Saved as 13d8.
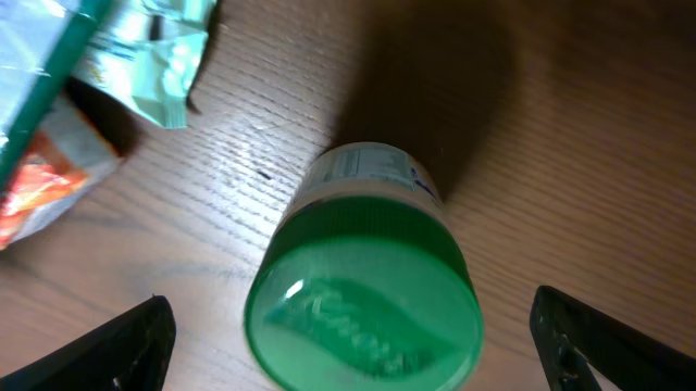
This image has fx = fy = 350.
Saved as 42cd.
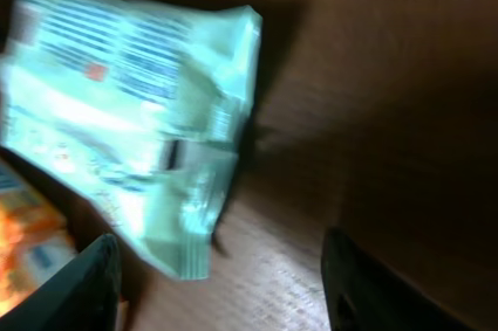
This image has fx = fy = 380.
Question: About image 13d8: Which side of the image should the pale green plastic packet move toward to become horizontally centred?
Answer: right

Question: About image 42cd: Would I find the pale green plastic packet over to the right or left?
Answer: left

